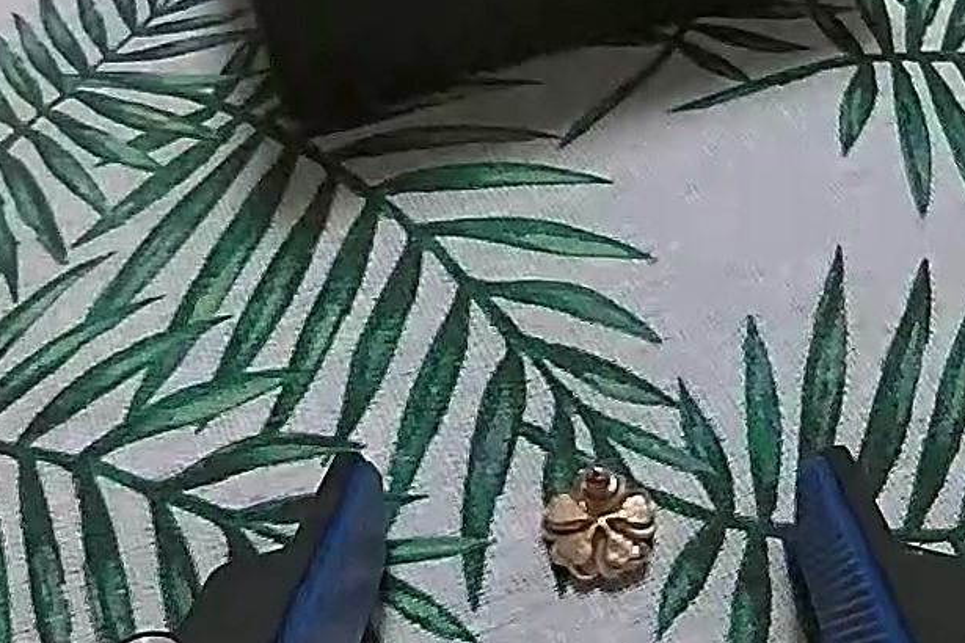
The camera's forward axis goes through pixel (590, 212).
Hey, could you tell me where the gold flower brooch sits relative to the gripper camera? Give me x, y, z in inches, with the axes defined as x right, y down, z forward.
(0.0, 1.6, 5.1)

